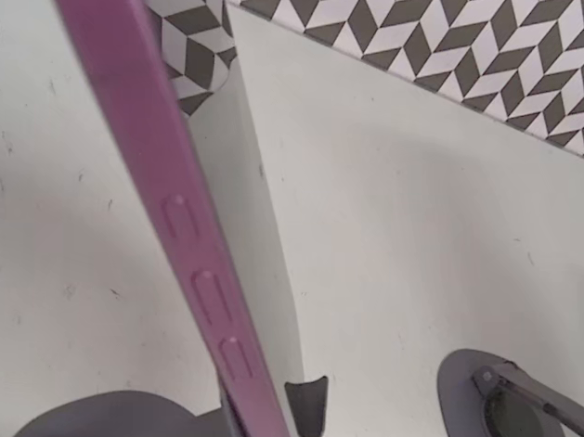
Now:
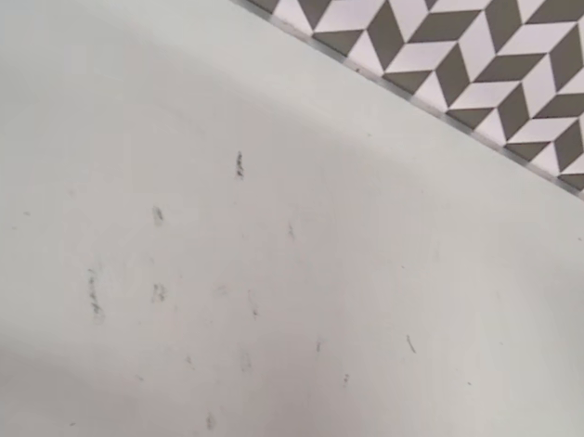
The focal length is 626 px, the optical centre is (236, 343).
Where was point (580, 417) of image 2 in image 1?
[372, 241]
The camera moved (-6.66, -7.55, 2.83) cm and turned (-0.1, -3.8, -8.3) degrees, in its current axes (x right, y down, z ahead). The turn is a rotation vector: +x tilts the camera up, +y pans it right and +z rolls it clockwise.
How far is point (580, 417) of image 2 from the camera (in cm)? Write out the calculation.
Match in image 1: (372, 241)
Lens distortion: small, but non-square pixels can throw off triangulation
Estimated depth: about 31.6 cm
